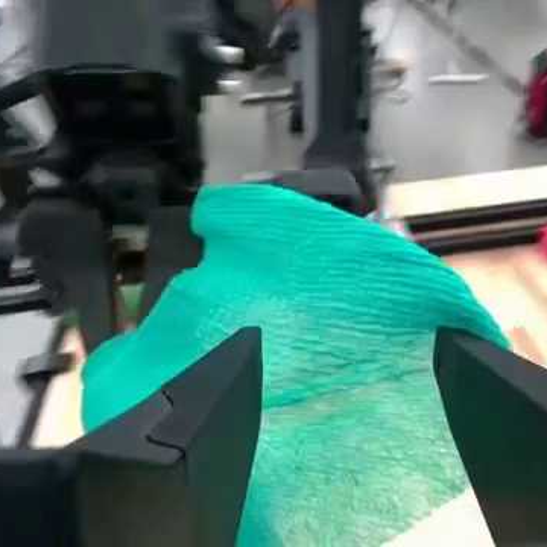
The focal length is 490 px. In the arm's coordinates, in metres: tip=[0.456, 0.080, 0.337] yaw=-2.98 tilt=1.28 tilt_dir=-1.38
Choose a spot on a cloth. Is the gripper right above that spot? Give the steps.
Cloth: pixel (359, 339)
Where the gripper would land: (355, 421)
Error right in the picture ≈ 0.002 m
Error up in the picture ≈ 0.013 m
Picture right, in the arm's axes = (cos(yaw), sin(yaw)) = (cos(-2.98), sin(-2.98)) = (-0.987, -0.161)
Picture up, in the arm's axes = (-sin(yaw), cos(yaw)) = (0.161, -0.987)
Move = error right × picture right + error up × picture up = 0.002 × (-0.987, -0.161) + 0.013 × (0.161, -0.987) = (0.000, -0.013) m
Target = tip + move = (0.456, 0.080) + (0.000, -0.013) = (0.456, 0.067) m
Length of the move = √(0.000² + (-0.013)²) = 0.013 m
Lined up (within 0.02 m)? 0.013 < 0.02, so yes
